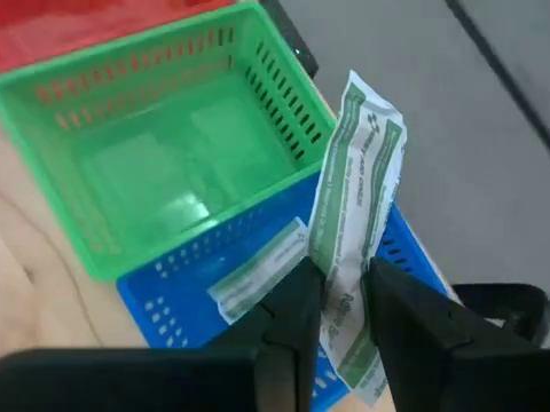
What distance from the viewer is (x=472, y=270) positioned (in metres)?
1.24

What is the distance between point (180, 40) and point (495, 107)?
5.172ft

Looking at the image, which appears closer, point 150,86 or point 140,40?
point 140,40

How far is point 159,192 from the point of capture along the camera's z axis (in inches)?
9.69

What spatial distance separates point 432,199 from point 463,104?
1.442ft

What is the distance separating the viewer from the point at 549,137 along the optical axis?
1474mm

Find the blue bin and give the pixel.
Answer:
(166, 309)

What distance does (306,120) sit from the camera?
0.778 ft

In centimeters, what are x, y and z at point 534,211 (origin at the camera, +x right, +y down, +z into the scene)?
(102.0, 2.0, 136.6)

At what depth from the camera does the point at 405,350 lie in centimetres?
7.4

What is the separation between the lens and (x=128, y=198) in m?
0.24

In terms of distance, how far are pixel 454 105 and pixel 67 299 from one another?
149.0 centimetres

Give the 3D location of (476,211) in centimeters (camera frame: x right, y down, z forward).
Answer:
(73.9, 1.9, 130.2)

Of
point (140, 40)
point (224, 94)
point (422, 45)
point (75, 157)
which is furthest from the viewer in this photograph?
point (422, 45)

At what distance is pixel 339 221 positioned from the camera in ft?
0.34

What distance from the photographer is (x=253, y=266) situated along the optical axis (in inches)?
9.76

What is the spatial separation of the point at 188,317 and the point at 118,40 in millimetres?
161

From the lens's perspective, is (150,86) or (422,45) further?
(422,45)
